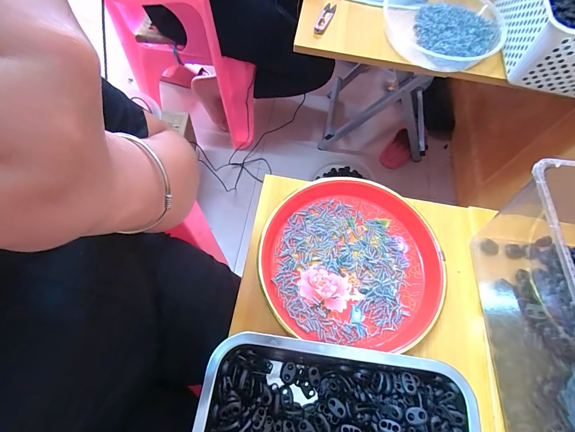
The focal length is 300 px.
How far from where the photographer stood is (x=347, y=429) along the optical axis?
0.920 feet

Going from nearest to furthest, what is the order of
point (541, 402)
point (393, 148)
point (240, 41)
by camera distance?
point (541, 402), point (240, 41), point (393, 148)

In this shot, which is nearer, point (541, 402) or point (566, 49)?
point (541, 402)

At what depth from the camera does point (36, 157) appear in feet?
0.228

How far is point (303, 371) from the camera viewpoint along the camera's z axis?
12.69 inches

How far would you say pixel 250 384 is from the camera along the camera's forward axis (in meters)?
0.302

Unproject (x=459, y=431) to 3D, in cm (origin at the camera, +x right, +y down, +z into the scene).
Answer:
(16.7, 20.8, 28.8)

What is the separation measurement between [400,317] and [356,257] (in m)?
0.087

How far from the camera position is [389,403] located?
0.296 metres

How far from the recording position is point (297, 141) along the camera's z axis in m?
1.107

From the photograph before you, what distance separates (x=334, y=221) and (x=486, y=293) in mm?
221

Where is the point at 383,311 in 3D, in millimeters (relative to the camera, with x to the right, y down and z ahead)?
(115, 115, 357)

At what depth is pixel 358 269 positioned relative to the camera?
1.238 feet

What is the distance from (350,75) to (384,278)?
1.040m

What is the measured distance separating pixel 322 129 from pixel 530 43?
65.2 centimetres

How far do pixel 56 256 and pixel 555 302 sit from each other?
0.611 metres

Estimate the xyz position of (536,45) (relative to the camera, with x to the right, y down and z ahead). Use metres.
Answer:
(0.458, -0.314, 0.547)

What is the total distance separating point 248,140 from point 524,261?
0.878 meters

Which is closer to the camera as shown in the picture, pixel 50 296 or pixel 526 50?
pixel 50 296

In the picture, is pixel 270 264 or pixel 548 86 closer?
pixel 270 264

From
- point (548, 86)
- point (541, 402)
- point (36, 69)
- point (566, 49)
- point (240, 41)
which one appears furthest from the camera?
point (240, 41)

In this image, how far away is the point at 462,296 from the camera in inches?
15.31

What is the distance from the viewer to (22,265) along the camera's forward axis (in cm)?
34.3
